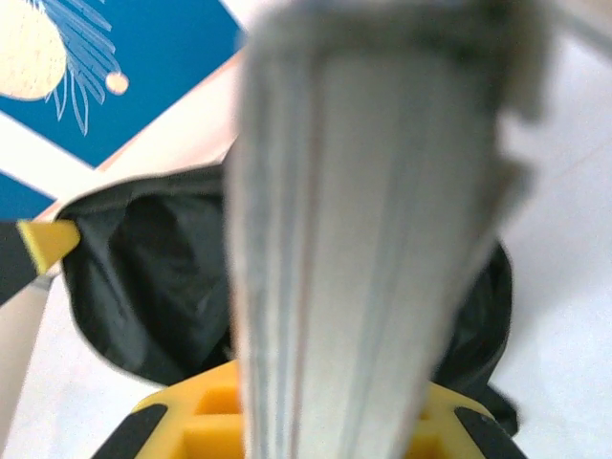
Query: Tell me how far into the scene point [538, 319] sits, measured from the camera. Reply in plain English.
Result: The depth of point [538, 319] is 32.5 centimeters.
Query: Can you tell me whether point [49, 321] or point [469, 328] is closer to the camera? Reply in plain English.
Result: Of point [469, 328] and point [49, 321], the one nearer the lens is point [469, 328].
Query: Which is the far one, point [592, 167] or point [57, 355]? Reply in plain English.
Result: In this photo, of point [592, 167] and point [57, 355], the more distant one is point [57, 355].
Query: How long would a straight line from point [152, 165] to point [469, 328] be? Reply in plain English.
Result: Measured point to point, point [152, 165] and point [469, 328] are 67.5 centimeters apart.
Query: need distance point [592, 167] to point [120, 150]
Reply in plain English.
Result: Point [120, 150] lies at a distance from point [592, 167] of about 75.1 centimeters.
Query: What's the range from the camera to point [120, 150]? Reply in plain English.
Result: The estimated depth of point [120, 150] from the camera is 73.6 centimeters.
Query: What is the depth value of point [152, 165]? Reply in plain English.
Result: Along the camera's viewing axis, point [152, 165] is 77.7 centimeters out.
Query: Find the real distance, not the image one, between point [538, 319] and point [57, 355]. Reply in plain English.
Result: Straight-line distance, point [538, 319] to point [57, 355]: 83.5 centimeters.
